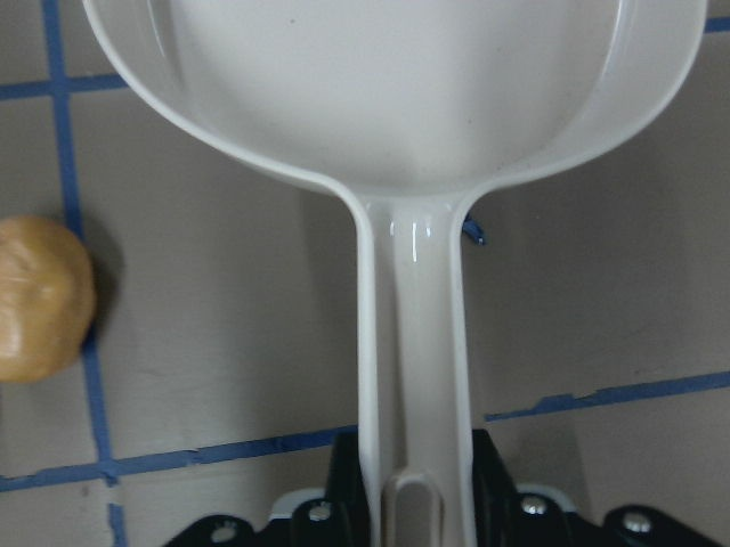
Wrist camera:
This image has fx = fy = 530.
- Given the surface at column 444, row 101 and the surface at column 623, row 418, return the one closer to the camera.
- the surface at column 444, row 101
- The surface at column 381, row 71 further away than the surface at column 172, row 135?
- nope
- What's the depth of the surface at column 710, row 394 in this frame? No need to be exact.
- about 0.35 meters
